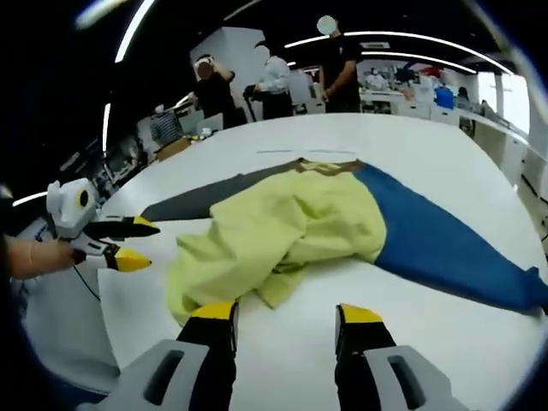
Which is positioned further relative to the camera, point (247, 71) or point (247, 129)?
point (247, 71)

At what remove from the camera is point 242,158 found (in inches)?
19.96

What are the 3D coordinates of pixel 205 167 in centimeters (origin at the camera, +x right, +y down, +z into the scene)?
(-26.4, -17.7, 55.7)

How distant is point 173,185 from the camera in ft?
1.711

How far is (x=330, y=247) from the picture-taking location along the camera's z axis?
16.4 centimetres

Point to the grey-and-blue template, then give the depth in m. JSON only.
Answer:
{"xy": [437, 235], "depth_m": 0.155}

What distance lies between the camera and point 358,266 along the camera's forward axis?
16.4 cm

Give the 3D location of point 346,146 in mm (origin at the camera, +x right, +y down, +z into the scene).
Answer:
(155, -178, 401)

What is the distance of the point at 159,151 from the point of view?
45.13 inches

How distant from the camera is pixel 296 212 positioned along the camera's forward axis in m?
0.195

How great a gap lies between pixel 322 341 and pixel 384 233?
0.129 metres

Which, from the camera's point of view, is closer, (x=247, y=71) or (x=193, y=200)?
(x=193, y=200)

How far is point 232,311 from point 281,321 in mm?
68

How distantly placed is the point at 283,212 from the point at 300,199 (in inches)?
1.00

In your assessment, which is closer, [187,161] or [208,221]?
[208,221]

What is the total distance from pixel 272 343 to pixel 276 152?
0.445m

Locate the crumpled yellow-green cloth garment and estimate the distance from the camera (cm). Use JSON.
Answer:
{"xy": [278, 232], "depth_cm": 17.7}

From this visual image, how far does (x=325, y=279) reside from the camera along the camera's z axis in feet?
0.536

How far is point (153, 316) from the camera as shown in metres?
0.162
